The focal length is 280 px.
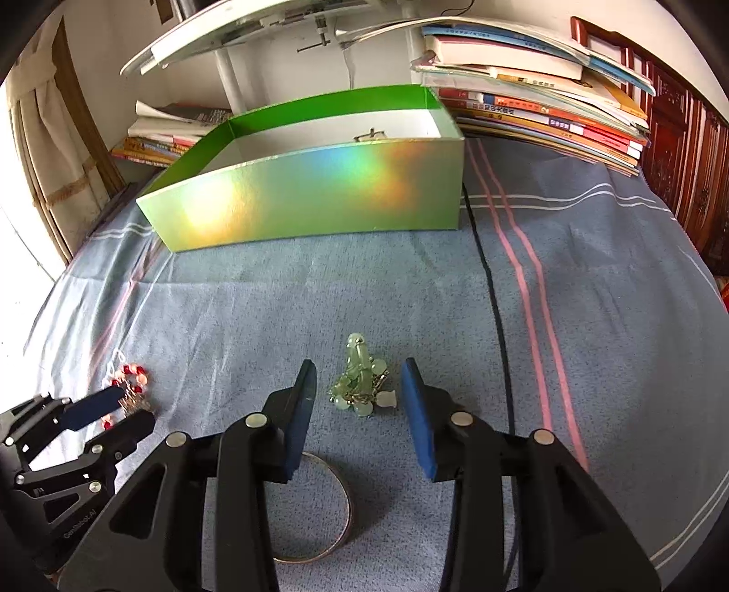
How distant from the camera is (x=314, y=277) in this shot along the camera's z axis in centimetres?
18.9

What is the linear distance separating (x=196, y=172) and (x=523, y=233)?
0.339 metres

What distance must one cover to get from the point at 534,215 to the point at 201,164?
356 millimetres

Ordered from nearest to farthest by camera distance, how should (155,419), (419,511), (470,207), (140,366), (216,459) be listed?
(216,459) → (419,511) → (155,419) → (140,366) → (470,207)

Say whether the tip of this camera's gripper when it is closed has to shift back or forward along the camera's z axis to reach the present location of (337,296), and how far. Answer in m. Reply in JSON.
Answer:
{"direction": "forward", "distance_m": 0.046}

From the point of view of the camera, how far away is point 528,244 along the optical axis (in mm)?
169

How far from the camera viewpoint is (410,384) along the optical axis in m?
0.100

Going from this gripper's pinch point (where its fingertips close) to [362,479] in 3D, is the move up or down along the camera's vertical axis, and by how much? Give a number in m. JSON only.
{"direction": "down", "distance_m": 0.047}

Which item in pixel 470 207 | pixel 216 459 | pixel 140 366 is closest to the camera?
pixel 216 459

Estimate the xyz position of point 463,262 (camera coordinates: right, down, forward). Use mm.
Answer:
(68, -22, 177)

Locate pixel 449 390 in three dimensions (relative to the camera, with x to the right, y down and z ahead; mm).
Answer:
(44, 47, 128)

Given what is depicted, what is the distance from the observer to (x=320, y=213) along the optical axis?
196 mm

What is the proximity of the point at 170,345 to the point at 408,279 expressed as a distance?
0.178 m

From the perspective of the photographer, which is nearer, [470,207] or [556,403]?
[556,403]

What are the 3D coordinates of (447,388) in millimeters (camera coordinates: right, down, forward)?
(43, 46, 129)

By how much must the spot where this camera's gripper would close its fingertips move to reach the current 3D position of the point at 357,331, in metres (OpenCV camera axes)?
(-0.003, -0.017, 0.029)

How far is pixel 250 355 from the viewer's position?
0.158m

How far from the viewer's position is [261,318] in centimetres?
17.4

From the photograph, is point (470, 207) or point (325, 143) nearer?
point (470, 207)

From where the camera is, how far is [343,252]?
199 millimetres

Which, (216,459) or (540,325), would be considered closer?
(216,459)

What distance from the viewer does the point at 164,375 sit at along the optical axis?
0.511 ft

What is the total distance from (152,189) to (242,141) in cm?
17.5

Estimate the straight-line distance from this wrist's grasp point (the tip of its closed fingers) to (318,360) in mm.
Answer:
32

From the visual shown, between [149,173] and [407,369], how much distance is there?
0.702 metres

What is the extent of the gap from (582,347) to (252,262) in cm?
23.9

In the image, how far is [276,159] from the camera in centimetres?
15.9
